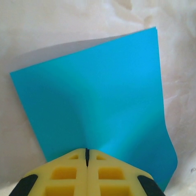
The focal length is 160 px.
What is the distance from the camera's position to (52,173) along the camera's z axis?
6.7 cm

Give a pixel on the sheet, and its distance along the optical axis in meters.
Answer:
(101, 94), 0.100 meters

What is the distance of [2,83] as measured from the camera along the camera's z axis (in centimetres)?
7.1

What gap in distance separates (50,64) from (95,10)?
3.9cm

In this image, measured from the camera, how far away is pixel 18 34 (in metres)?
0.07

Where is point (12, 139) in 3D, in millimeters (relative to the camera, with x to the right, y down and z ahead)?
(-44, 21, 78)

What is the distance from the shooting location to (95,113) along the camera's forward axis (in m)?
0.10

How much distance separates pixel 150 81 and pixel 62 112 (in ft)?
0.23

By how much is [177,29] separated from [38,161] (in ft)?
0.43

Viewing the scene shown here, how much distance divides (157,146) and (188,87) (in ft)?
0.19

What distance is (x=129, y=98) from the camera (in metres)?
0.11

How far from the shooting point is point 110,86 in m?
0.10

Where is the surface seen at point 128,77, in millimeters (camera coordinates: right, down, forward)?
(20, -14, 108)

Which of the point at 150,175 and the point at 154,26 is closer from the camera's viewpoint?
the point at 150,175

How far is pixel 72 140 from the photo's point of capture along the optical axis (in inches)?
3.80

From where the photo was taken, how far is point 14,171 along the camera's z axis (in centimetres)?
8.2

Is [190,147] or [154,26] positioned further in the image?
[190,147]

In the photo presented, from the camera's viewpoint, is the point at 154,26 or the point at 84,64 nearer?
the point at 84,64
